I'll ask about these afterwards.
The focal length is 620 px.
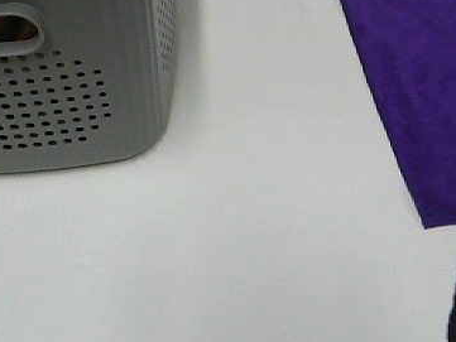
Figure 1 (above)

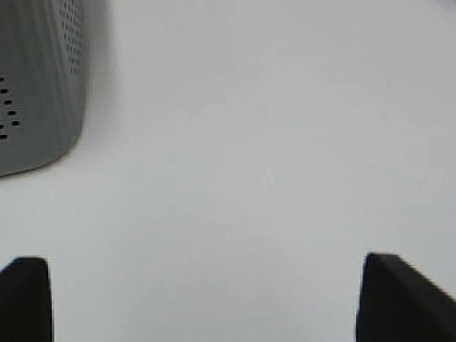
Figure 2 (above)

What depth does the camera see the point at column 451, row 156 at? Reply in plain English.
It's roughly 46.9 centimeters from the lens.

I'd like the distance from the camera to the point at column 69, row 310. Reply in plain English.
It's roughly 38.8 centimeters from the lens.

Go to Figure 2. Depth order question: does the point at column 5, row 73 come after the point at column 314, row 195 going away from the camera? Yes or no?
no

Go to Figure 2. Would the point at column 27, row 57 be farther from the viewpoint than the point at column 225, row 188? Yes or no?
no

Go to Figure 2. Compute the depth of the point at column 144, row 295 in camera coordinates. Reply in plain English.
Looks like 39.4 centimeters.

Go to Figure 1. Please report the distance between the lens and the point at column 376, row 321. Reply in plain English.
Roughly 38.4 centimeters.

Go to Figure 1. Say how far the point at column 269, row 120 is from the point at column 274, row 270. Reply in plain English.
13.3 centimeters or so.

